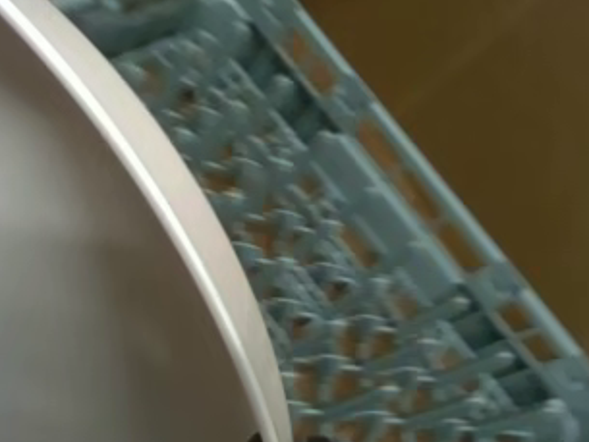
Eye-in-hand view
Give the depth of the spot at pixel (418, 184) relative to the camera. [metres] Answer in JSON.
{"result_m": 0.494}

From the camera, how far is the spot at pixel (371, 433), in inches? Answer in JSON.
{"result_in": 17.6}

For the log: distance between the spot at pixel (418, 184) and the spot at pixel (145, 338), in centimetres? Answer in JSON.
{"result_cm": 41.3}

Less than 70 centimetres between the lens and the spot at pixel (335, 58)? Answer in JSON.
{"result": true}

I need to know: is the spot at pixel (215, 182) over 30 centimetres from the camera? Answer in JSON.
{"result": true}

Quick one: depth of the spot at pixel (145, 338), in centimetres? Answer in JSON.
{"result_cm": 10.3}

